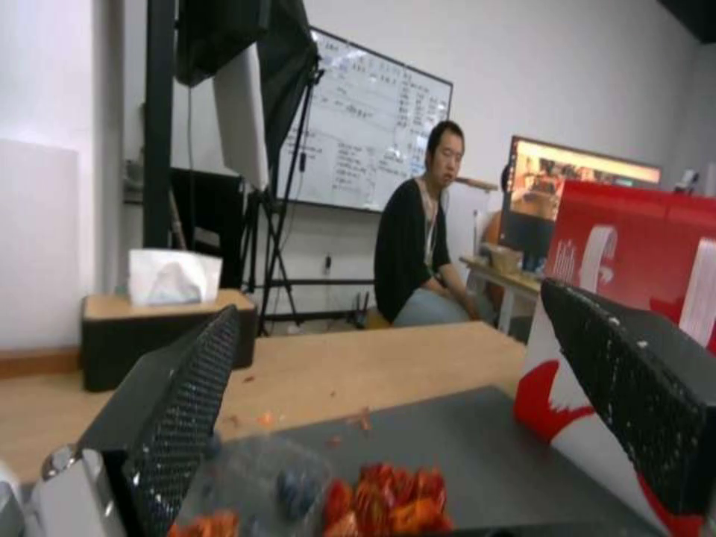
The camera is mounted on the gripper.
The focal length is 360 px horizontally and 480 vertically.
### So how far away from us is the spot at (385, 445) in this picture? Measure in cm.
47.0 cm.

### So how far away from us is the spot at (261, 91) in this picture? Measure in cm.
110.6 cm.

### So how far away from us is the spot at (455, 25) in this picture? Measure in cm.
302.6 cm.

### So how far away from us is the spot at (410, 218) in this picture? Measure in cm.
194.3 cm.

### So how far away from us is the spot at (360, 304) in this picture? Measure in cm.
323.2 cm.

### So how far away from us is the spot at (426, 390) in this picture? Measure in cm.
61.5 cm.

